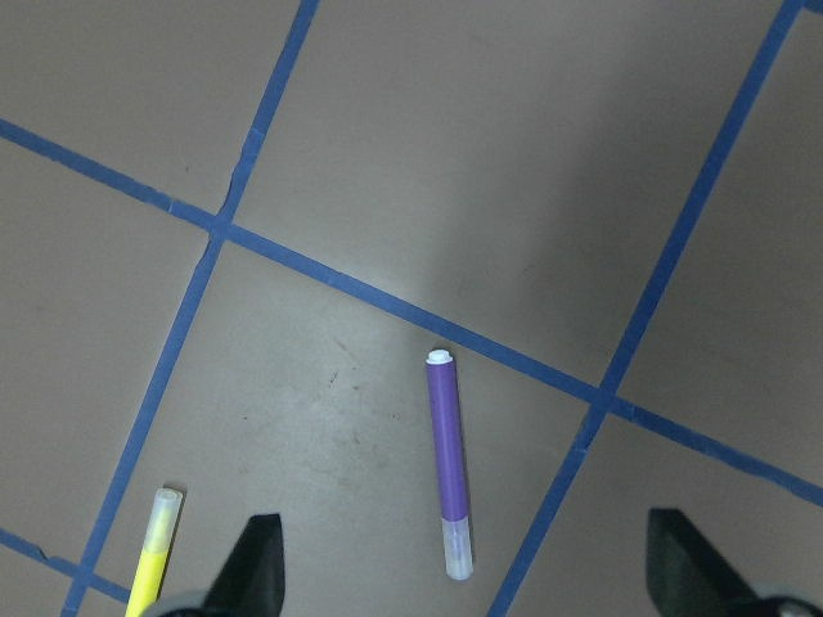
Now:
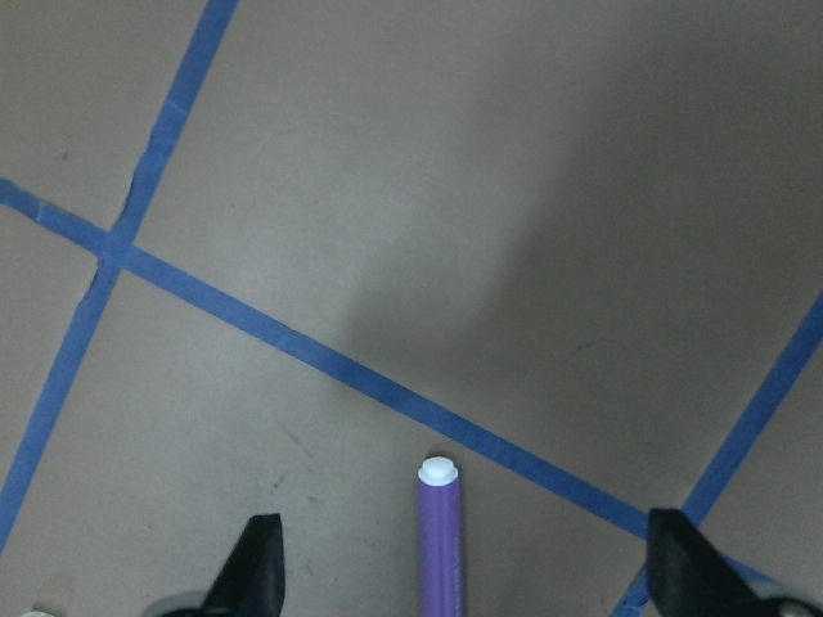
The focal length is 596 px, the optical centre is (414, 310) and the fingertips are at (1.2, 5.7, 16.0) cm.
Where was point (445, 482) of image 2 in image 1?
[443, 362]
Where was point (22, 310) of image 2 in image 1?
[159, 271]
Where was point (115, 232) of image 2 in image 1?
[220, 215]
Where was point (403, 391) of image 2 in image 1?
[413, 308]
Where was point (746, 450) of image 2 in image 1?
[643, 330]
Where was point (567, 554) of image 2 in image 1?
[531, 413]
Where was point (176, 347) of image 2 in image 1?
[262, 289]
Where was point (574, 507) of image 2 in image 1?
[532, 379]
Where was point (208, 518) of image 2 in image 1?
[286, 408]
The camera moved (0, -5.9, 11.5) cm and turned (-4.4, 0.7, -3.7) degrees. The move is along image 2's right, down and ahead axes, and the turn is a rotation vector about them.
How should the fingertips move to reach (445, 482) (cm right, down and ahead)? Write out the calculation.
Match in image 1: (443, 362)
Lens distortion: small
With the camera's turn undone = (443, 362) rotated by (4.4, -0.7, 3.7) degrees = (434, 318)
Disparity in y = 318 − 482 = -164 px
Pixels from centre = 318 − 310 = 8 px
Depth = (focal length × move down − pixels from centre × move ahead) ÷ disparity = (596 × (-5.9) − 8 × 11.5) ÷ (-164) = (-3516.4 − 92) ÷ (-164) = -3608.4 ÷ (-164) = 22.0 cm
Right of the camera = (x − centre x) × depth ÷ focal length = (445 − 414) × 22.0 ÷ 596 = 1.1 cm
Down from the camera = (y − centre y) × depth ÷ focal length = (482 − 310) × 22.0 ÷ 596 = 6.3 cm
Offset = (right, down, depth) − fingertips = (1.1, 6.3, 22.0) − (1.2, 5.7, 16.0) = (-0.1, 0.6, 6.0) cm
Between the fingers? no
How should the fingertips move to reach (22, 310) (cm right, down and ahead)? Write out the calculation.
Match in image 1: (159, 271)
Lens distortion: small
With the camera's turn undone = (159, 271) rotated by (4.4, -0.7, 3.7) degrees = (153, 207)
Disparity in x = 153 − 22 = 131 px
Pixels from centre = 153 − 414 = -261 px
Depth = (focal length × move right − pixels from centre × move ahead) ÷ disparity = (596 × 0 − (-261) × 11.5) ÷ 131 = (0 − (-3001.5)) ÷ 131 = 3001.5 ÷ 131 = 22.9 cm
Right of the camera = (x − centre x) × depth ÷ focal length = (22 − 414) × 22.9 ÷ 596 = -15.1 cm
Down from the camera = (y − centre y) × depth ÷ focal length = (310 − 310) × 22.9 ÷ 596 = 0.0 cm
Offset = (right, down, depth) − fingertips = (-15.1, 0.0, 22.9) − (1.2, 5.7, 16.0) = (-16.3, -5.7, 6.9) cm
Between the fingers? no
